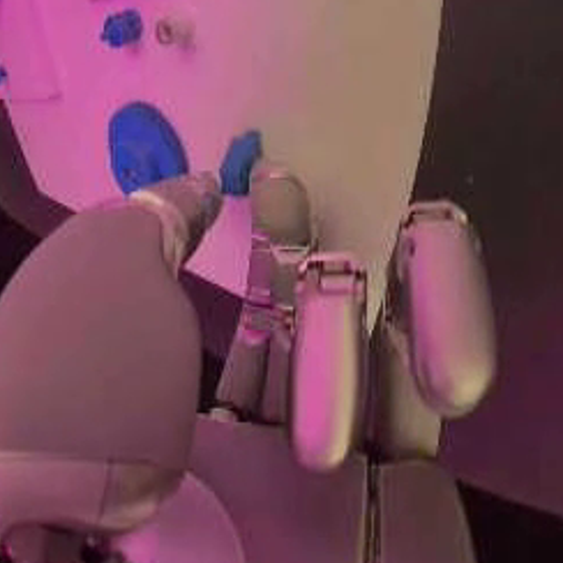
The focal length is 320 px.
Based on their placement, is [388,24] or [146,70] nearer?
[388,24]

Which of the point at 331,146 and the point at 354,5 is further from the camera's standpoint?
the point at 331,146

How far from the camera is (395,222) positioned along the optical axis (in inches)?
5.20

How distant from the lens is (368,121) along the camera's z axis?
0.113m

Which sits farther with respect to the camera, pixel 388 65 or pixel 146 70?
pixel 146 70

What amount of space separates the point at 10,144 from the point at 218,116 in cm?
35.2

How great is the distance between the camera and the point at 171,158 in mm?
155

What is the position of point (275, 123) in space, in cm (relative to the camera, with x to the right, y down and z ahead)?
(-0.1, -5.5, 13.0)

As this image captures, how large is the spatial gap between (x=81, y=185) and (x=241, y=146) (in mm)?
196

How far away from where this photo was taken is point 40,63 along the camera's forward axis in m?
0.156

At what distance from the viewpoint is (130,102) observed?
0.518 ft

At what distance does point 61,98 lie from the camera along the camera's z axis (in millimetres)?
182

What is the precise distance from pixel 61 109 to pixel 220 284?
17.2cm

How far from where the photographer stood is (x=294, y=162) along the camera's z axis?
5.45 inches

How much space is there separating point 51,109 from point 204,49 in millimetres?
175

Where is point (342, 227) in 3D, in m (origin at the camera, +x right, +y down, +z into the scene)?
(0.029, -0.020, 0.147)

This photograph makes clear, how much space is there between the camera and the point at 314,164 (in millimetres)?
135

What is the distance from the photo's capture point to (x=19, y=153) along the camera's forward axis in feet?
0.933

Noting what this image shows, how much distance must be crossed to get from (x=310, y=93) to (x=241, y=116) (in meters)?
0.036

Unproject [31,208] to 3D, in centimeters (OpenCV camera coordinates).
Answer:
(-37.6, -8.3, 36.7)

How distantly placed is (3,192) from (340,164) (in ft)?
2.041
